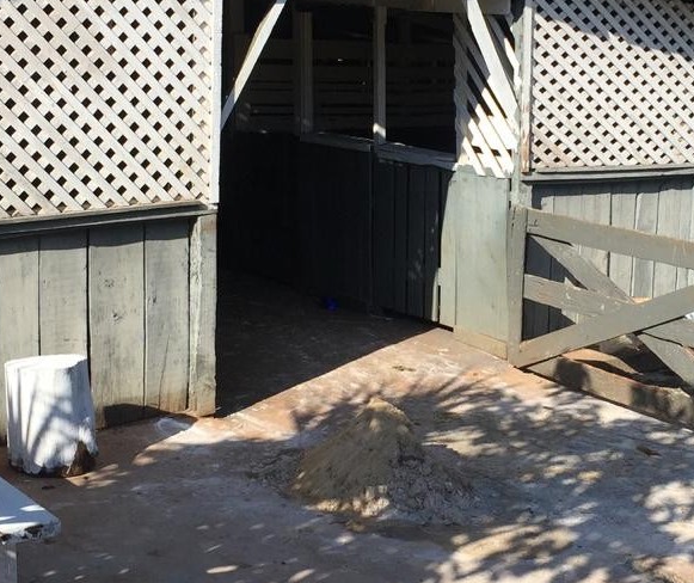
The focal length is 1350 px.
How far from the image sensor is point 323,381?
935 cm

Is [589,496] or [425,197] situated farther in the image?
[425,197]

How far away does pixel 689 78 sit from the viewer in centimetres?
1052

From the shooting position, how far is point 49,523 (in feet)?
17.0

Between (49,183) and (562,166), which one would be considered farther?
(562,166)

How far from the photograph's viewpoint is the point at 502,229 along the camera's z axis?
9.91 metres

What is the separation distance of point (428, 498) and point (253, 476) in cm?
108

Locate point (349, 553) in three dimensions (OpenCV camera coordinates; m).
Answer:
(0.01, 1.23, 6.37)

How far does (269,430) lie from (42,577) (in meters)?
2.48

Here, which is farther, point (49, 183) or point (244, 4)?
point (244, 4)

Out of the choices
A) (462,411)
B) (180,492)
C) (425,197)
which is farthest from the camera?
(425,197)

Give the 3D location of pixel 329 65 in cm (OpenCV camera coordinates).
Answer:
(-16, -200, 1184)

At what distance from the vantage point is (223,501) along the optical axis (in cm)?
706

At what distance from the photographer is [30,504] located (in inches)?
211

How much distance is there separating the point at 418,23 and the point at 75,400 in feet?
20.6

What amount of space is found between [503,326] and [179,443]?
301 centimetres

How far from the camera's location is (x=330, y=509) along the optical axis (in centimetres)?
690

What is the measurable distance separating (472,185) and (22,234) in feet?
12.5

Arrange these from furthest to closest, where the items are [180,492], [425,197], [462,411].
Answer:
[425,197], [462,411], [180,492]

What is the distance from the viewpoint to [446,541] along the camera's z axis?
21.5ft

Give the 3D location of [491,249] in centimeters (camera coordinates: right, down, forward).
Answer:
(108, -32, 1003)

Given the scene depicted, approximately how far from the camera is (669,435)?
27.4ft

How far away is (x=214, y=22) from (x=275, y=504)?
2.94 meters
